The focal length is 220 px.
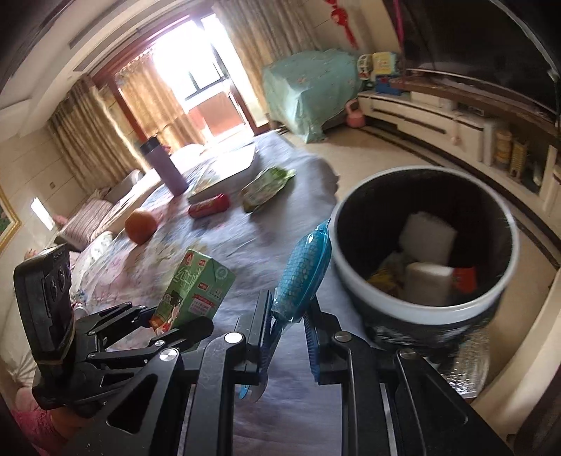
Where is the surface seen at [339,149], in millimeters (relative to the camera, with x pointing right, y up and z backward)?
(403, 669, -1451)

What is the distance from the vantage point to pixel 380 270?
0.27 meters

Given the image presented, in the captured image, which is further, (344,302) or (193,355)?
(344,302)

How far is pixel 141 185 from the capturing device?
175.3 cm

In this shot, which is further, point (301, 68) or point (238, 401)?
point (301, 68)

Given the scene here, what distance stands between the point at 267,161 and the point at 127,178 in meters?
2.29

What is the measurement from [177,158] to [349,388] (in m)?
2.28

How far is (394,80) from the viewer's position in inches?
38.19

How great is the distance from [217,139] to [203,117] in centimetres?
45.9

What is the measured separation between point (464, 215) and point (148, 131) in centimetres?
371.4

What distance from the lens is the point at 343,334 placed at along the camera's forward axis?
78 mm

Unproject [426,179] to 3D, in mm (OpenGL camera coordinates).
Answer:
(182, 79, -226)

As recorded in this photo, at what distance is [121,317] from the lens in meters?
0.14

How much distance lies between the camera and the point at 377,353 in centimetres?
6.8

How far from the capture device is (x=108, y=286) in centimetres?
38.9

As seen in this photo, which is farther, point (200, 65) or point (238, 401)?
point (200, 65)

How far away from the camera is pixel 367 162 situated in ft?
3.95

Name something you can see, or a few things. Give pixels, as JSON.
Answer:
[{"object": "waste bin", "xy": [425, 260]}]
